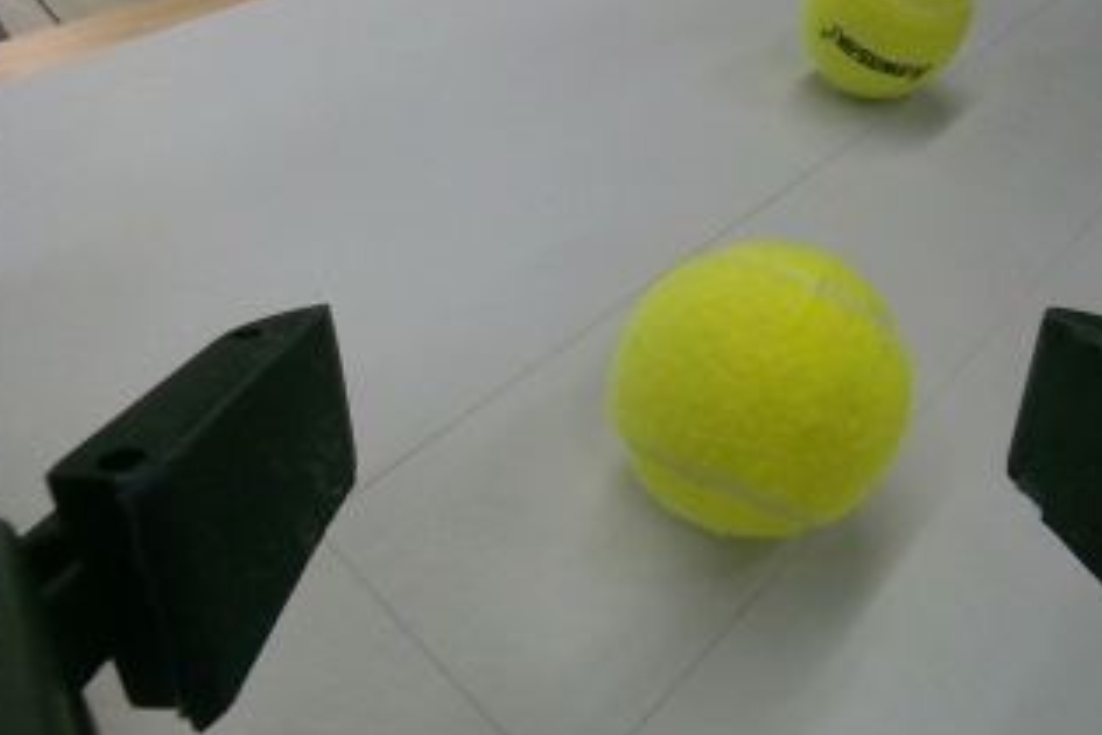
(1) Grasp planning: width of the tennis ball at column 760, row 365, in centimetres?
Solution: 6
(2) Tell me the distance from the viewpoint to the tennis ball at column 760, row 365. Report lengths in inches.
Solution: 6
